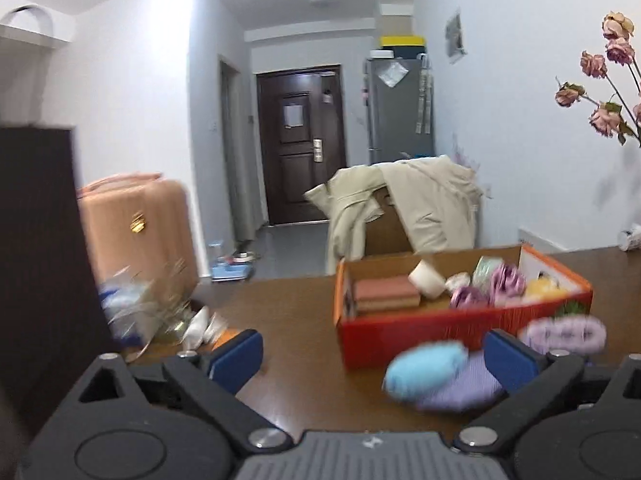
**Question:** Of two statements, 'the blue plush is left of the centre' and 'the blue plush is right of the centre', which is false, the second or the first?
**Answer:** The first.

**Question:** If you stood in front of the camera looking at it, would the blue plush be on your left?
**Answer:** Yes.

